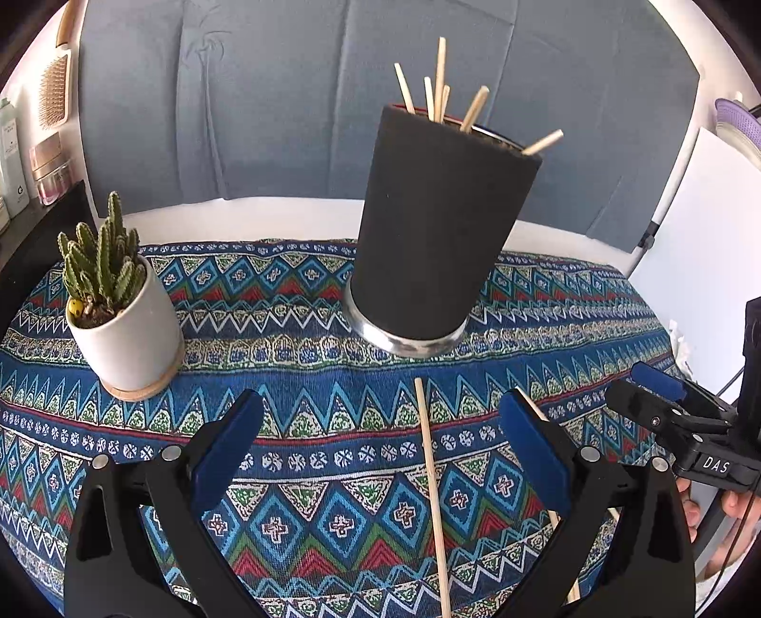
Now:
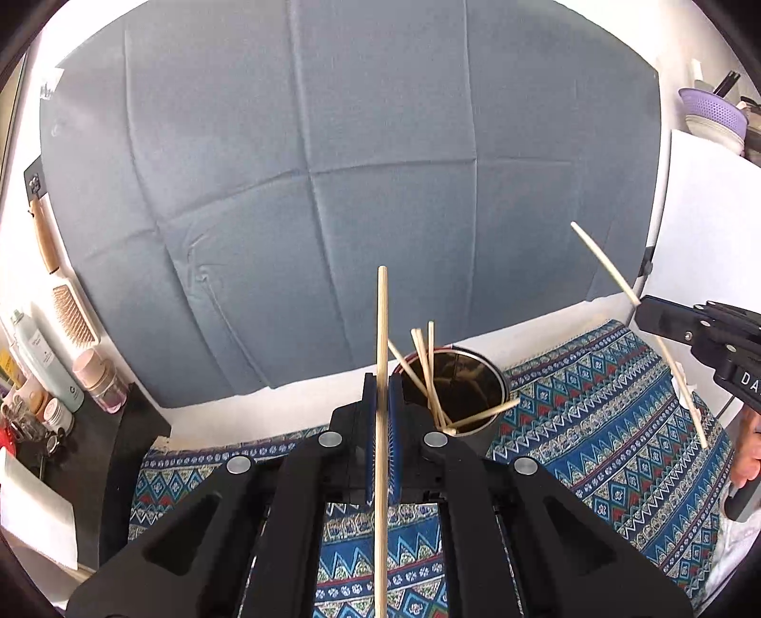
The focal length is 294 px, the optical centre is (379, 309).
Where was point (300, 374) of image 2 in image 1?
[263, 186]
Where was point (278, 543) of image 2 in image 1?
on the gripper
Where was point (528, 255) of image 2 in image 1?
hidden
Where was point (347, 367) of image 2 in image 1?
[320, 191]
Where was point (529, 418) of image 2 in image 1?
[526, 297]
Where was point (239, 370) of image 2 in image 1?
[197, 166]
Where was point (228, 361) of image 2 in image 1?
[189, 150]
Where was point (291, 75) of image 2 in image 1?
out of view
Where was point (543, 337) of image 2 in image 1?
[540, 246]
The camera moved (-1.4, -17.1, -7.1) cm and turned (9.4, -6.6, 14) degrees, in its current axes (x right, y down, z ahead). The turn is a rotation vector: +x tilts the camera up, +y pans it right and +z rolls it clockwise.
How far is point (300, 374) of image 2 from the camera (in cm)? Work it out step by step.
Match in image 1: (263, 186)
Lens distortion: too large to triangulate
Estimated depth ≈ 44.7 cm
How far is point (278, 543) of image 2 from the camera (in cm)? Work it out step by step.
Match in image 1: it moves with the camera, so can't triangulate
Estimated depth ≈ 4.3 cm
